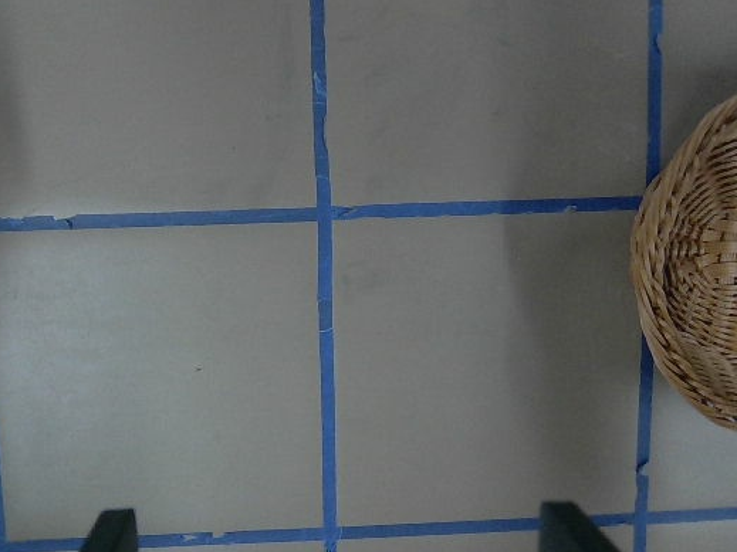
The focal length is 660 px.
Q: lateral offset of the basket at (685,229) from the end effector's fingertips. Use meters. Best guess: 0.264 m to the right.
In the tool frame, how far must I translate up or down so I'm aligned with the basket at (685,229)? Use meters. It's 0.061 m up.
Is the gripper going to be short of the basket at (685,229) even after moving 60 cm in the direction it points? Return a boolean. false
